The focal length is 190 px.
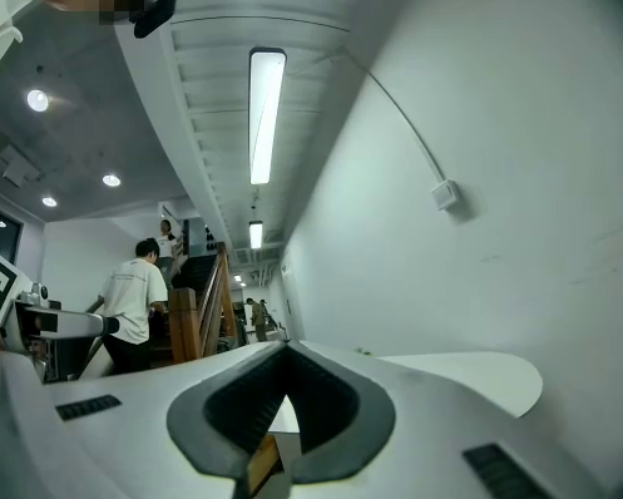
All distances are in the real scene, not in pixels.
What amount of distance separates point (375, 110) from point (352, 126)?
25.0cm

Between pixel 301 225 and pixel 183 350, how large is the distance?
6.701 feet

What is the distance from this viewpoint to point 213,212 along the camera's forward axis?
7.517 ft

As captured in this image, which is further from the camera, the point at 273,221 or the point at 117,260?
the point at 273,221

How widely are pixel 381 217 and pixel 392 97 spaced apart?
0.659 metres

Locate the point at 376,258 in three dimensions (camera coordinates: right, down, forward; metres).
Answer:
(0.417, 0.059, 1.179)

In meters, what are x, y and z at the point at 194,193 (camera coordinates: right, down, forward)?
(-1.283, -0.628, 1.800)

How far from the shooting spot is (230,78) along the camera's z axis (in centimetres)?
98.4

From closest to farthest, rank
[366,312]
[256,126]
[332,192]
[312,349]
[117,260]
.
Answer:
[312,349]
[256,126]
[366,312]
[332,192]
[117,260]

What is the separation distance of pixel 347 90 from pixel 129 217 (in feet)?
11.443

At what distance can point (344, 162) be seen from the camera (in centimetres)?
134.8

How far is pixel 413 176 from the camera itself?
0.812 m

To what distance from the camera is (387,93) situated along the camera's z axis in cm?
79.5

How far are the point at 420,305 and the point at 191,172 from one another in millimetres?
2069

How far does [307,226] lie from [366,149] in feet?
4.546

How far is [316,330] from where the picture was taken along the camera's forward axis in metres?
2.534

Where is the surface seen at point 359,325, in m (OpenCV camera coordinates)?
(0.396, 0.616, 1.464)

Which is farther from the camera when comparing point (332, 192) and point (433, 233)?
point (332, 192)

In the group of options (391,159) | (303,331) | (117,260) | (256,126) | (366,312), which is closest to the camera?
(391,159)

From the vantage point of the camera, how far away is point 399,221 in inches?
37.47

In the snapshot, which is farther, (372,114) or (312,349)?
(372,114)

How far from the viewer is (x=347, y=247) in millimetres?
1507

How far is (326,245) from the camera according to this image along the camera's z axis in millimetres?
1900
